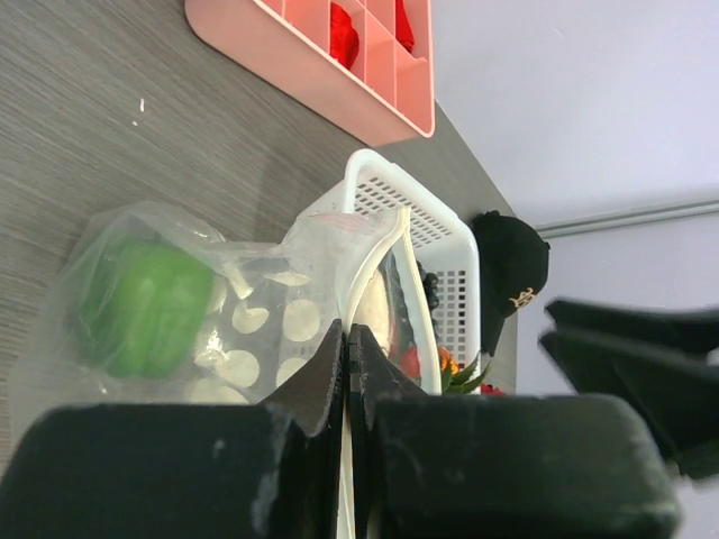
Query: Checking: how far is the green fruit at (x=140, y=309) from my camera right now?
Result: It's about 27.3 cm away.
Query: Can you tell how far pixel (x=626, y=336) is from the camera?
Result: The depth is 25.5 cm.
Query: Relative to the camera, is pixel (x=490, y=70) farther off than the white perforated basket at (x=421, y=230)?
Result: yes
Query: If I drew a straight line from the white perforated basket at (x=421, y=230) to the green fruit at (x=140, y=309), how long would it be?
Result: ~33.0 cm
